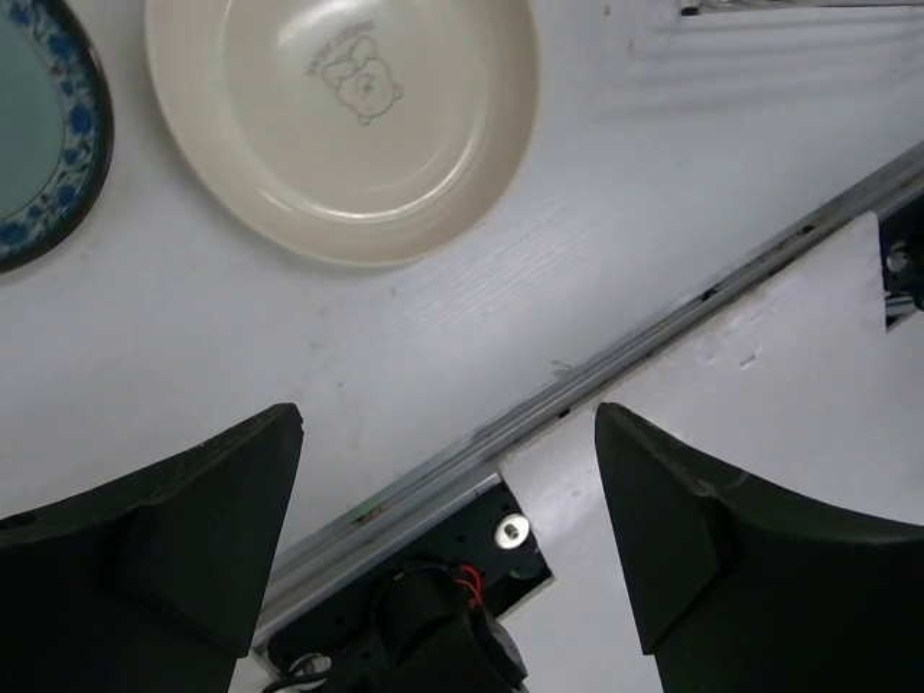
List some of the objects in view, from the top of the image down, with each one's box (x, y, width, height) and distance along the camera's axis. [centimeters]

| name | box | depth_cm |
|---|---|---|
| blue floral plate | [0, 0, 114, 271] | 24.9 |
| cream bowl | [146, 0, 394, 266] | 30.3 |

